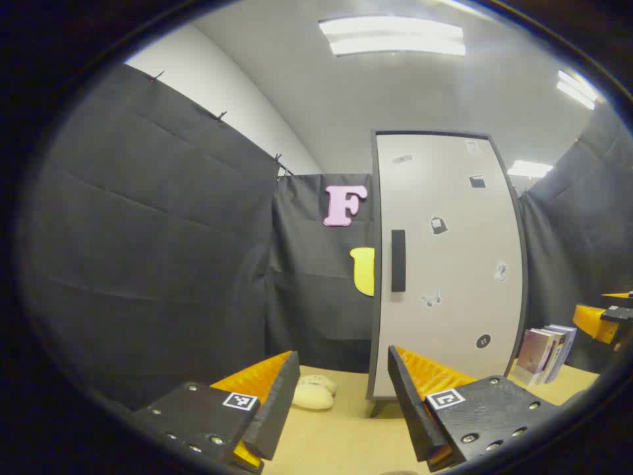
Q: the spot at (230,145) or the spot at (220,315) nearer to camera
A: the spot at (220,315)
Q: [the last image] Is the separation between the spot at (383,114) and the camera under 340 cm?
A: yes
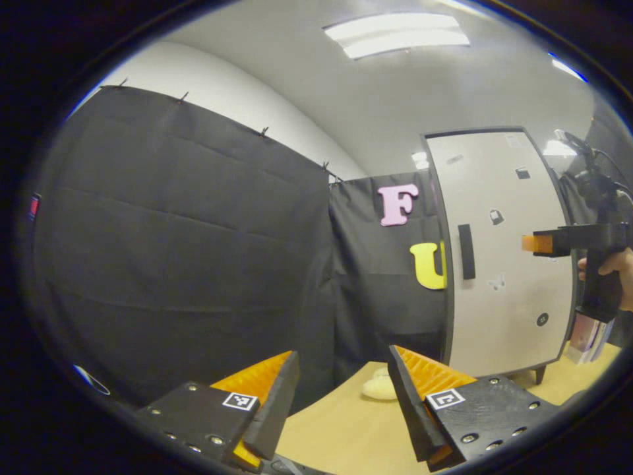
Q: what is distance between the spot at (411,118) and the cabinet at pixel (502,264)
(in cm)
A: 279 cm
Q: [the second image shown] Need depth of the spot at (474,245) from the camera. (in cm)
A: 43 cm
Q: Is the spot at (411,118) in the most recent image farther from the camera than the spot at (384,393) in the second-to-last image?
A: yes
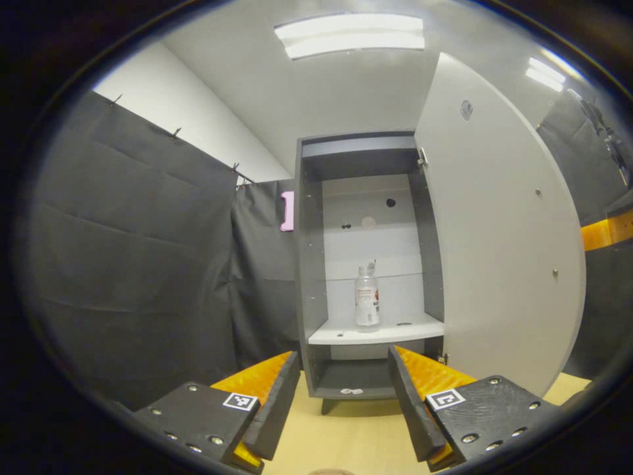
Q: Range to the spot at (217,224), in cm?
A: 137 cm
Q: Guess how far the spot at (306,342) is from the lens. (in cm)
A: 50 cm
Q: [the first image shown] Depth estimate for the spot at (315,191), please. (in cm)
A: 160 cm
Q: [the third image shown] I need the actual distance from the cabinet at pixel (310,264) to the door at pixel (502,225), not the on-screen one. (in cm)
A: 51 cm
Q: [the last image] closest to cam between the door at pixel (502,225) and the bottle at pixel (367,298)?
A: the door
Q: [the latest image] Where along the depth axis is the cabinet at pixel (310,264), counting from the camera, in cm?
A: 62 cm
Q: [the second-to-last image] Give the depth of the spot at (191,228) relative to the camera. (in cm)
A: 80 cm
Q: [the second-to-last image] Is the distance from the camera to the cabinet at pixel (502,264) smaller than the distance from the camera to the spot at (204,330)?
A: yes
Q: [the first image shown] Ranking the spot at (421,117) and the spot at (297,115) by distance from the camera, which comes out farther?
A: the spot at (297,115)
